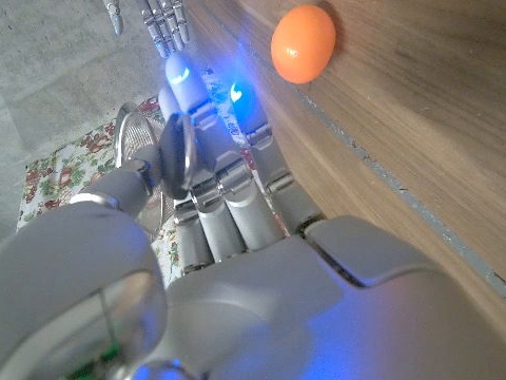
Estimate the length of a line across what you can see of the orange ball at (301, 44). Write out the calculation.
True span ≈ 7.0 cm
Edge pixels: (271, 44), (334, 44)
Span in pixels = 334 - 271 = 63 px
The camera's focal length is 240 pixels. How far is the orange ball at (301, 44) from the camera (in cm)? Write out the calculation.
Depth = focal length · true span / span in pixels = 240 · 7.0 / 63 = 26.7 cm
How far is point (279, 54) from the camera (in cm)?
27.8
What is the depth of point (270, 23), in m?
0.404
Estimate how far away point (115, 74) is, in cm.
94.3
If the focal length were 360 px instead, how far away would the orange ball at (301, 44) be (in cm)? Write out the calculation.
Depth = focal length · true span / span in pixels = 360 · 7.0 / 63 = 40.0 cm
